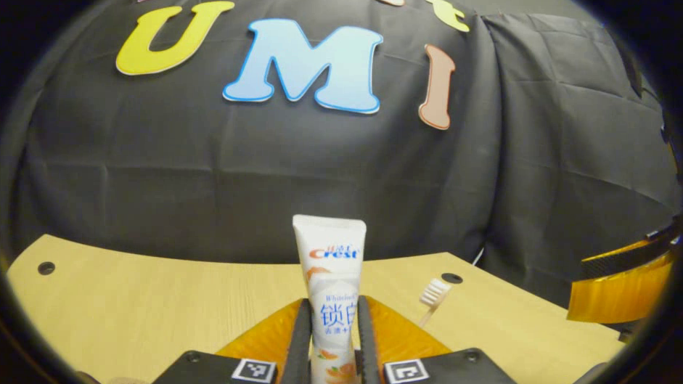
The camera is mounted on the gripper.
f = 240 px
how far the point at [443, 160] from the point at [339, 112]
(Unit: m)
It comes to 0.376 metres.
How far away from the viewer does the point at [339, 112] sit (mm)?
It's 583 millimetres away.
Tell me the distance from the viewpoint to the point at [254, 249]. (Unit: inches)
It's 23.1 inches away.
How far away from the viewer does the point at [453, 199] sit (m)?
The point at [453, 199] sits about 0.752 metres away.
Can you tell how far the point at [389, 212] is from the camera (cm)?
It's 69.6 centimetres away.
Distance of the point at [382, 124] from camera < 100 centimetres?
yes
